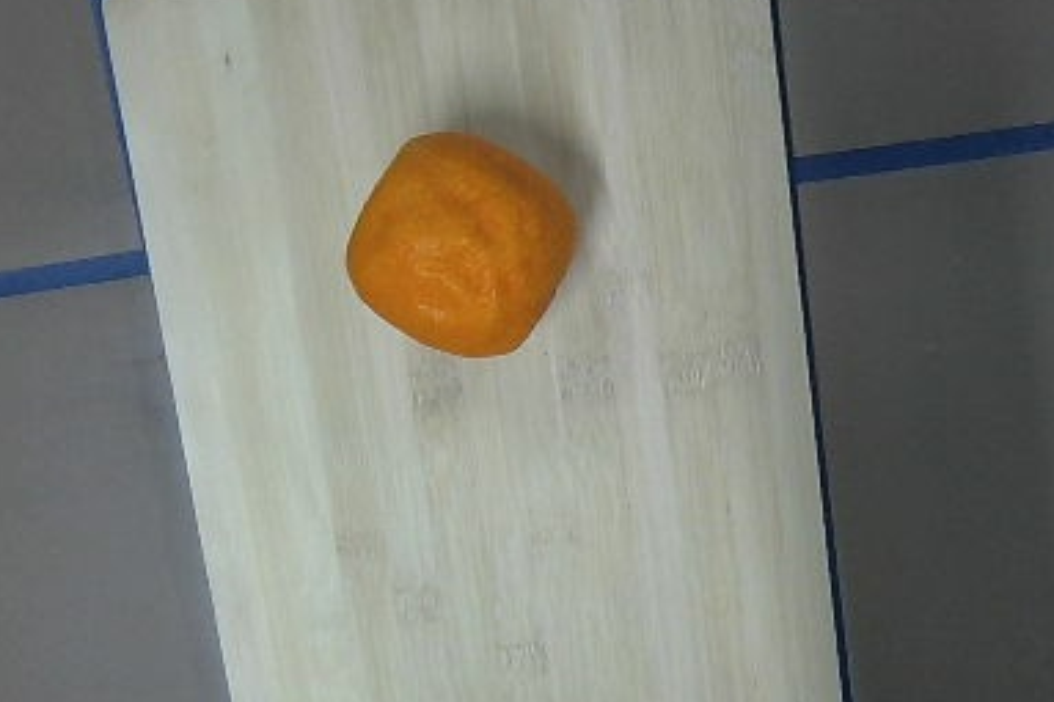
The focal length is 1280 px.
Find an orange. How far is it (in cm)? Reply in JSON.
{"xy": [463, 238], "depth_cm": 40.3}
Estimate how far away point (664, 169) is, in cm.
46.4
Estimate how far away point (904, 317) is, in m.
0.484
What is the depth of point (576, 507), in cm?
48.7
